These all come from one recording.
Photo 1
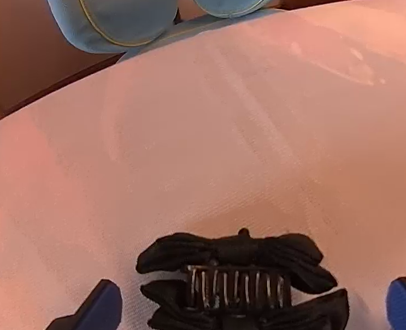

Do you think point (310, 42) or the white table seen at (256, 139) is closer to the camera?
the white table seen at (256, 139)
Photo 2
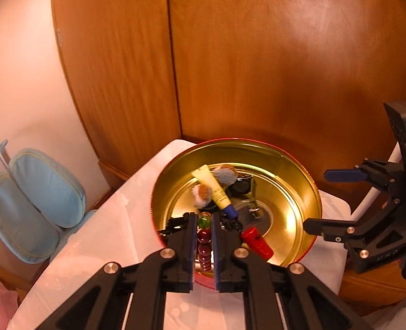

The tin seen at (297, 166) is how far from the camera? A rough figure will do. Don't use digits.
two hundred ninety-eight millimetres
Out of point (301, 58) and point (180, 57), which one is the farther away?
point (180, 57)
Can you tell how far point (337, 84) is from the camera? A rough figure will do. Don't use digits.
two hundred thirty-six millimetres
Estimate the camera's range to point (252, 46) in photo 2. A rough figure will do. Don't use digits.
two hundred eighty-four millimetres
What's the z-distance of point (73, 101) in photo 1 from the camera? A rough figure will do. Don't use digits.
one hundred sixty-five millimetres
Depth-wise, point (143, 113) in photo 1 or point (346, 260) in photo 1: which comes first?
point (346, 260) in photo 1
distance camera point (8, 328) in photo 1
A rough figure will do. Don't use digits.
one hundred nineteen millimetres
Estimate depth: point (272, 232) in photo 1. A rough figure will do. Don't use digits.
one hundred twenty-eight millimetres
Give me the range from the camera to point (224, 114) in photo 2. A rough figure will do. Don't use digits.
four hundred twenty-two millimetres
